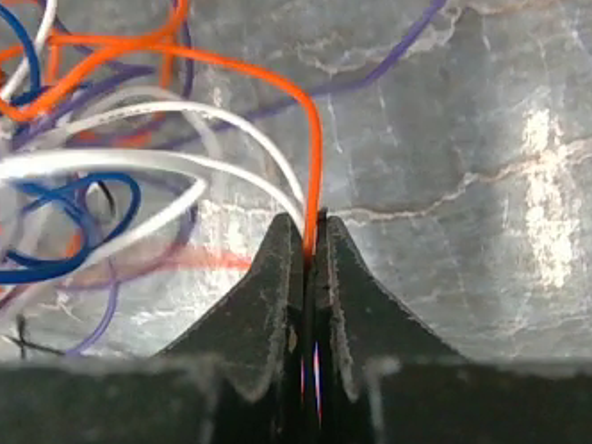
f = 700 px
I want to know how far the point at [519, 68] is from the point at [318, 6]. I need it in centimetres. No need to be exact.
5
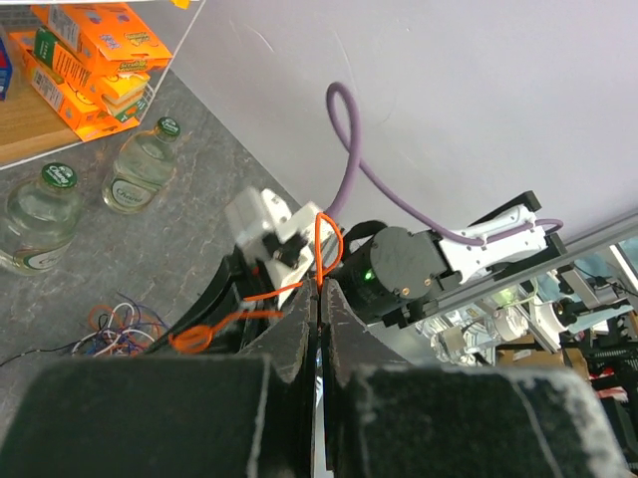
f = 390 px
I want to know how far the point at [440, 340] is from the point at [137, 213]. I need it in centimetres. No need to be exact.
71
